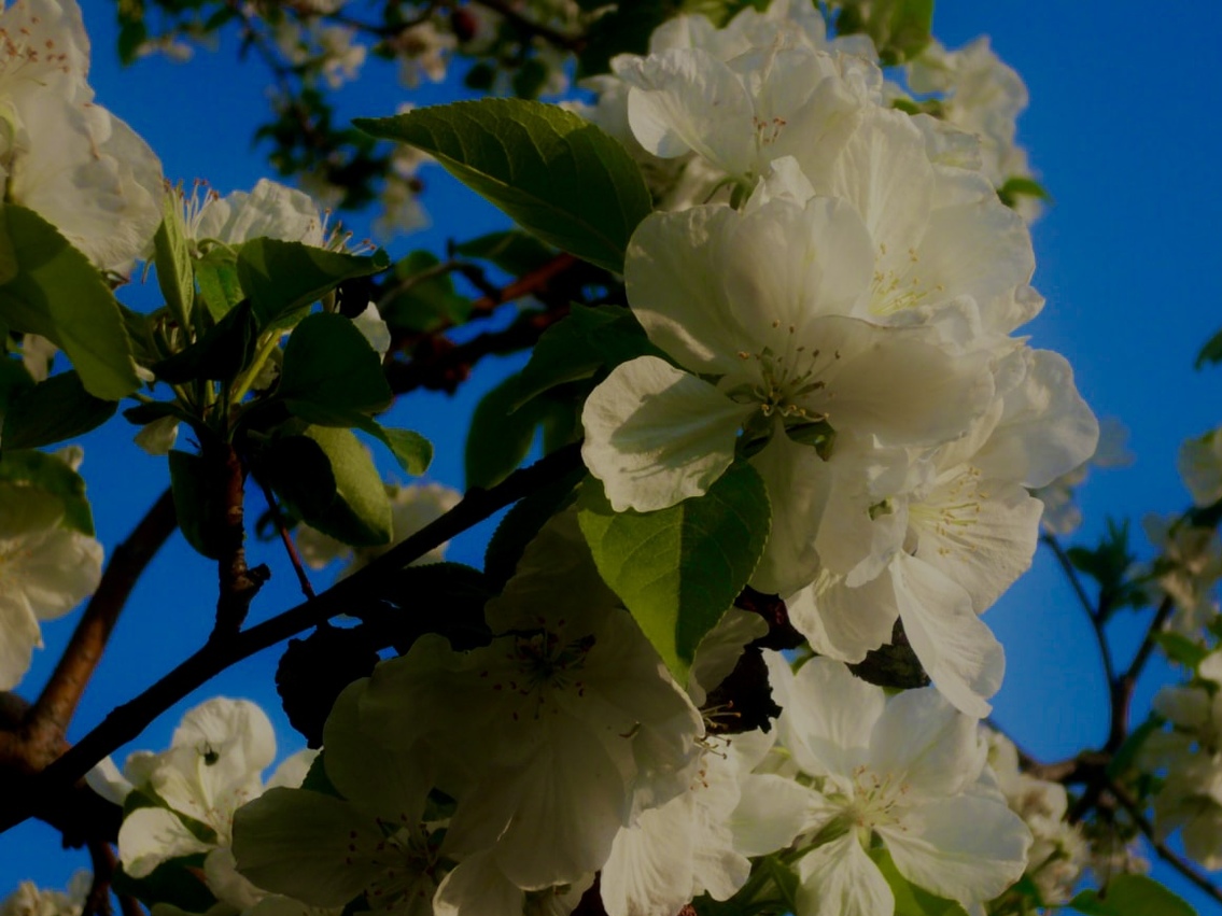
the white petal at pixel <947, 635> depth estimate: 205 mm.
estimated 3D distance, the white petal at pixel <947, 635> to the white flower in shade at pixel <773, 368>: 38 mm.
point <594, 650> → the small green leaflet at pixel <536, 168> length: 55 mm.
